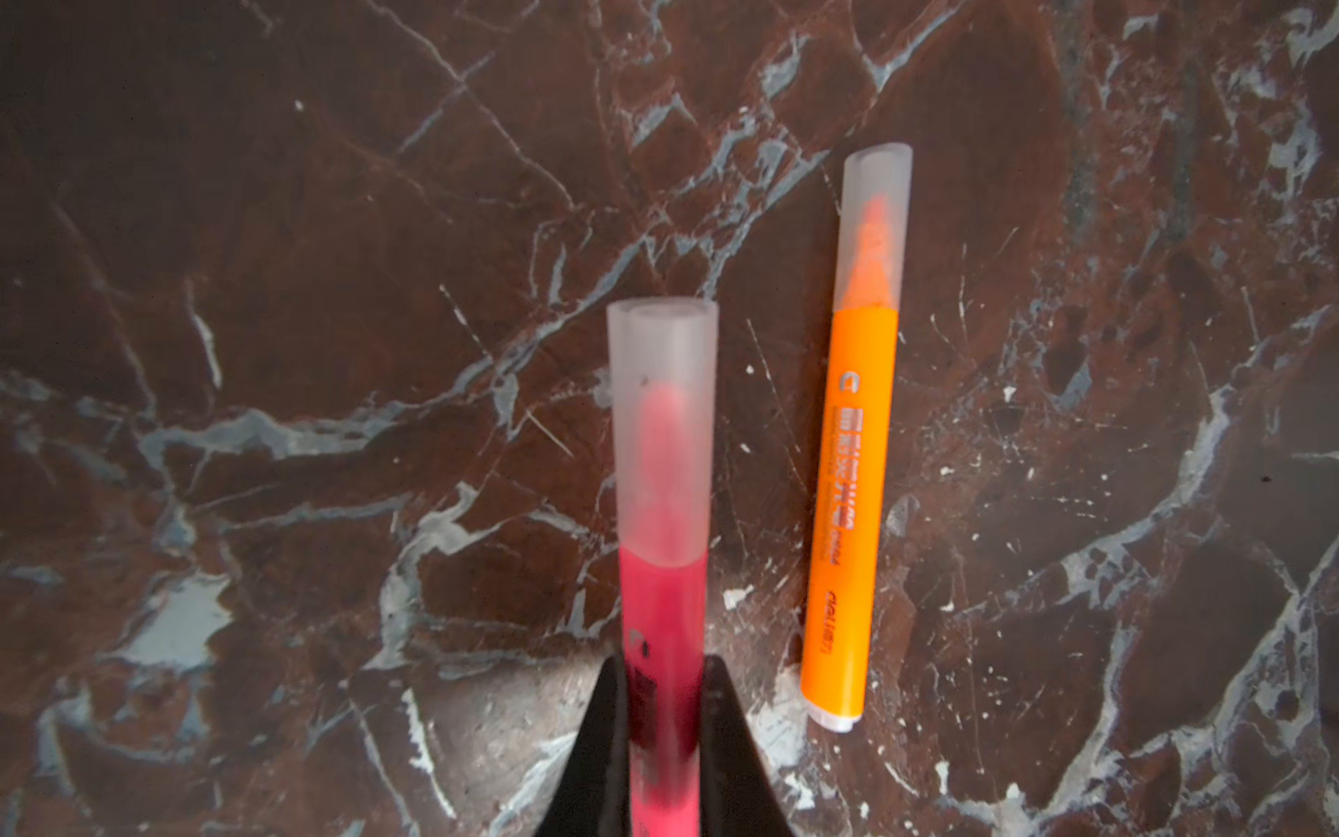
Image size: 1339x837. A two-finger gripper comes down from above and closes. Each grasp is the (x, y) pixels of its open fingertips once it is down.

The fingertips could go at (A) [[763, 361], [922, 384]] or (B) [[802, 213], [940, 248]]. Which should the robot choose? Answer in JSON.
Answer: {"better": "A", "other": "off_balance"}

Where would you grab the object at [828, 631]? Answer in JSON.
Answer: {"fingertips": [[778, 437], [899, 444]]}

